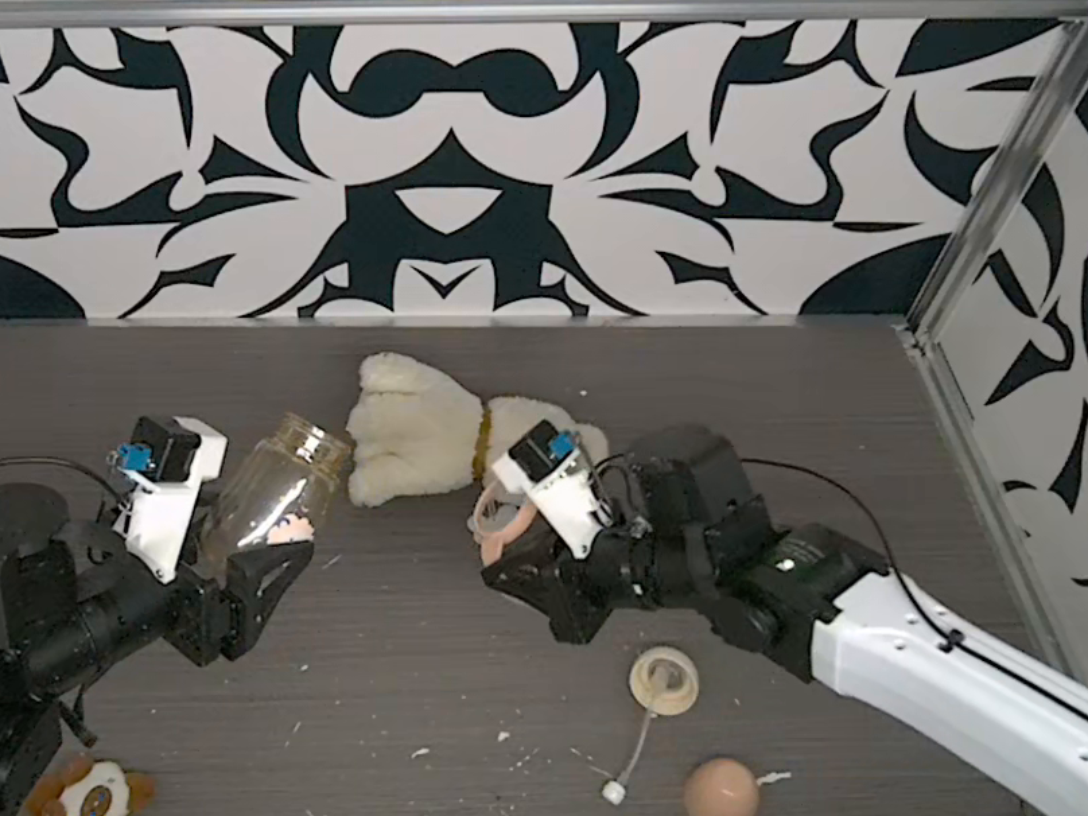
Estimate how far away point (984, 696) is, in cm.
50.0
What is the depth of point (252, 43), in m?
0.99
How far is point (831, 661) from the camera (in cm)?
56.0
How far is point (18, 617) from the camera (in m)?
0.51
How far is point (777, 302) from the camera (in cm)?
126.7
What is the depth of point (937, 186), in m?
1.14
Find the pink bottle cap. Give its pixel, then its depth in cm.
(721, 797), 84.1 cm
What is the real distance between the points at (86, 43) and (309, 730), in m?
0.69
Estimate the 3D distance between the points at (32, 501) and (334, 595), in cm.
50.9
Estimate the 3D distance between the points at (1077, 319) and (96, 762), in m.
1.02
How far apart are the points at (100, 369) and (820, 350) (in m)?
0.88
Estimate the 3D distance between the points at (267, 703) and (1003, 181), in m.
0.94
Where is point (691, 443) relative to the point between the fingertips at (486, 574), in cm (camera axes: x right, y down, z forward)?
11.2, -10.4, -16.5
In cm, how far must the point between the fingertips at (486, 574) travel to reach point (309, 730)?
25.0
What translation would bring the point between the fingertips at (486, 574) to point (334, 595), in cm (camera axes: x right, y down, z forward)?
-13.2, 5.2, 21.6
